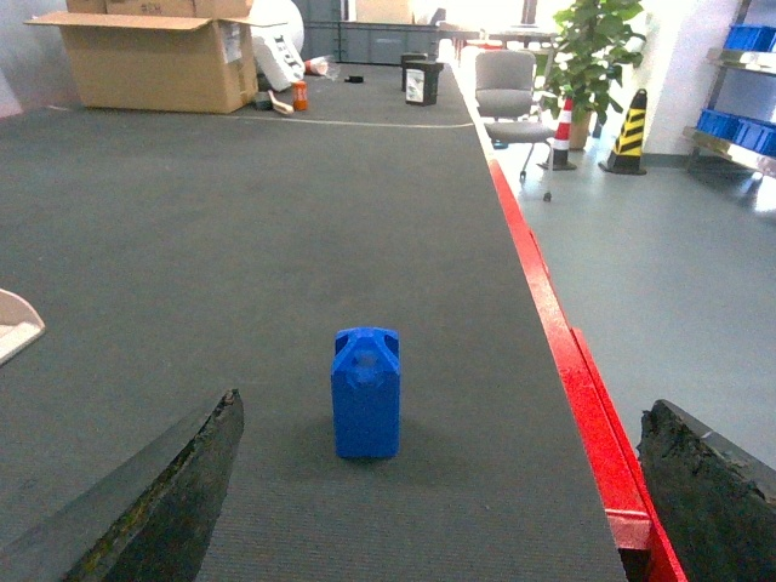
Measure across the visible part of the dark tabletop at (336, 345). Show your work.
Real size ≈ 49.7 cm
Edges: (33, 345), (546, 345)
Apparent size = 546 − 33 = 513 px
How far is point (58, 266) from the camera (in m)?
0.603
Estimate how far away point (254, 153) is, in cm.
106.8
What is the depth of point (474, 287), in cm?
58.0
